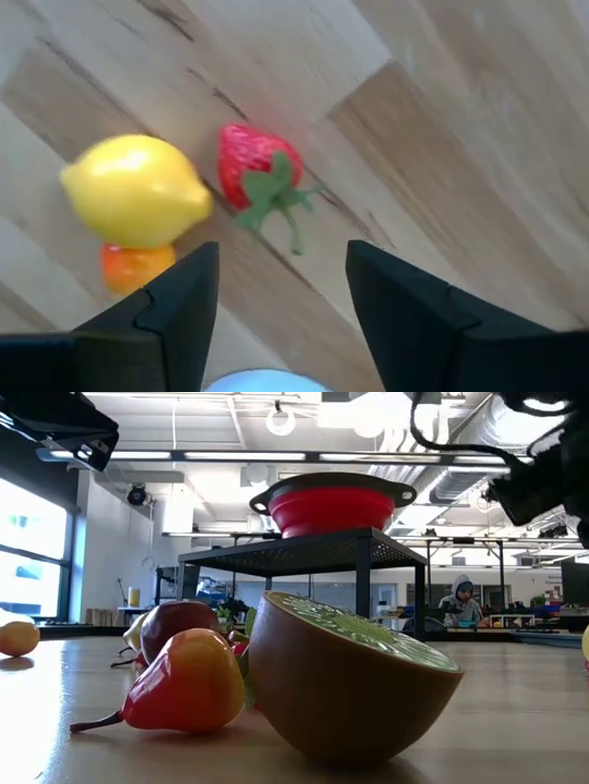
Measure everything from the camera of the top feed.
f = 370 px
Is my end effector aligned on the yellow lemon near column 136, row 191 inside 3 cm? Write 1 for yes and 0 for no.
0
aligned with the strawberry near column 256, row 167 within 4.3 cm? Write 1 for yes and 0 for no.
1
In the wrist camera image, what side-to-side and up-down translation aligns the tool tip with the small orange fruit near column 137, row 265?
Left by 5.9 cm, down by 2.5 cm.
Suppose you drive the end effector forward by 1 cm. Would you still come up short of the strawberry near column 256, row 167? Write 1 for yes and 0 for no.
1
